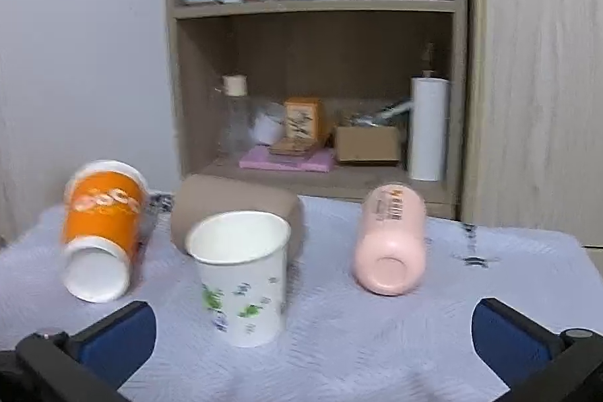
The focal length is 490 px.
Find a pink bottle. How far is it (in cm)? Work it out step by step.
Location: (389, 250)
Edges: (359, 235), (424, 243)
Size in pixels = sqrt((424 - 359)**2 + (243 - 235)**2) = 65 px
Actual size ~ 5.2 cm
Distance = focal length * actual size / size in pixels = 490 * 5.2 / 65 = 39.2 cm
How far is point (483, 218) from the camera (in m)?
0.73
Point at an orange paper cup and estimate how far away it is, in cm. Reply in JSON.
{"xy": [107, 193], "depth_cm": 42.6}
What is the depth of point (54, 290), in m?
0.40
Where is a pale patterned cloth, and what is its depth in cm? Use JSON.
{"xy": [359, 364], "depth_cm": 31.7}
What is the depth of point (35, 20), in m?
1.22
